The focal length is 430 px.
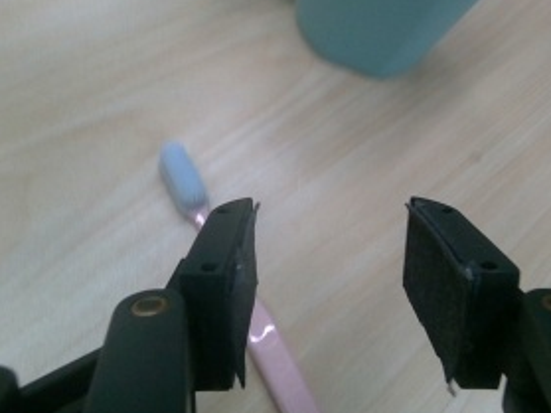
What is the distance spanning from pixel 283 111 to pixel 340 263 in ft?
0.239

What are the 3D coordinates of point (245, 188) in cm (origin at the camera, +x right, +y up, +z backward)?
(-1.2, 0.7, -17.8)

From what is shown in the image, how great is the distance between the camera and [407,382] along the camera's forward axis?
0.539 feet

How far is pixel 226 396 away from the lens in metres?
0.151

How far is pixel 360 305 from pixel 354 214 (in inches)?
1.51

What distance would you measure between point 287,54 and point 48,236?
13.1 centimetres

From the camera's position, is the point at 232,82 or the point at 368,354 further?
the point at 232,82

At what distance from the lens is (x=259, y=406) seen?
151 mm

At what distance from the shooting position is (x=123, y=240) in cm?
16.1

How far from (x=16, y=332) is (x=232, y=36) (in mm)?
150

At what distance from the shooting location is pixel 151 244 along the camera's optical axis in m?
0.163

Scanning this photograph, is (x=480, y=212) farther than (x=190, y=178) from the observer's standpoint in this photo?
Yes

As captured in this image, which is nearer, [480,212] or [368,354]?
[368,354]

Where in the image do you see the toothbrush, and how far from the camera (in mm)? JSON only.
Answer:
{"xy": [267, 348], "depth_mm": 158}

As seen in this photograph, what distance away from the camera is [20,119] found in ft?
0.554

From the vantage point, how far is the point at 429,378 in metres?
0.166

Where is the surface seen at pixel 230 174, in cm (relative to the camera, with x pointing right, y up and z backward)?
(-1.9, 1.3, -17.8)

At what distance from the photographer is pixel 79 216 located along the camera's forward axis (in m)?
0.161
